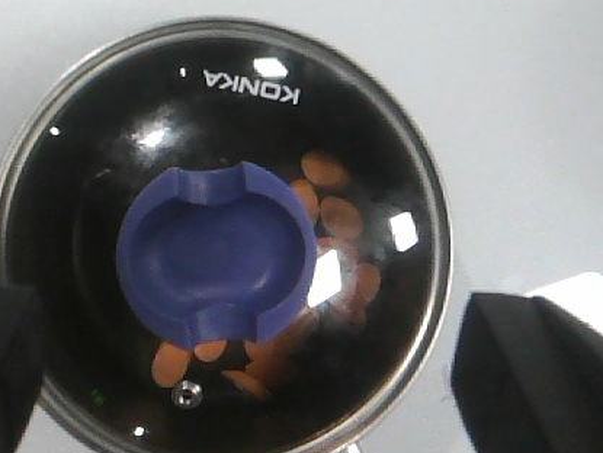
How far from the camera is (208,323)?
21.9 cm

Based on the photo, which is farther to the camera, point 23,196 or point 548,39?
point 548,39

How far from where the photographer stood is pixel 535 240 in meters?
0.365

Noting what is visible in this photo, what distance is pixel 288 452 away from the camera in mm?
271

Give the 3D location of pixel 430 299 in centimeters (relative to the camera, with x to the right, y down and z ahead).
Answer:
(4.7, 2.7, 26.8)

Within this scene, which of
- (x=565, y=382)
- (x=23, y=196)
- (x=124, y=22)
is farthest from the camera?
(x=124, y=22)

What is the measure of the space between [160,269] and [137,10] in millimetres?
185

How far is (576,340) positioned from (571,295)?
0.289 m

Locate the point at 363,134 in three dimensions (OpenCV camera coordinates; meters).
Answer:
(0.023, -0.034, 0.266)

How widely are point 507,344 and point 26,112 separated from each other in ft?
1.003

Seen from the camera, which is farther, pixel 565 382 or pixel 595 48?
pixel 595 48

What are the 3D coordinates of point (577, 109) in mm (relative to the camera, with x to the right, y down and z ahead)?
(137, -59, 366)

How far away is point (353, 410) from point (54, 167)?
0.469 feet

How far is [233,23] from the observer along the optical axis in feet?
0.869

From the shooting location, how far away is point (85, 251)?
265 mm

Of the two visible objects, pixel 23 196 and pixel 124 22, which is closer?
pixel 23 196

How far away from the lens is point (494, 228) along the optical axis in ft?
1.191

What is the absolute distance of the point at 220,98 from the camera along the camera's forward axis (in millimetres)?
259

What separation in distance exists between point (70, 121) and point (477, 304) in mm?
196

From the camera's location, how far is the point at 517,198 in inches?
14.34

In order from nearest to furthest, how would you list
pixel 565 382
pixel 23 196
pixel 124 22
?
pixel 565 382 → pixel 23 196 → pixel 124 22

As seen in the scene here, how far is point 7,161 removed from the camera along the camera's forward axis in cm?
25.8

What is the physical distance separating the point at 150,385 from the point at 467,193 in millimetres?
184
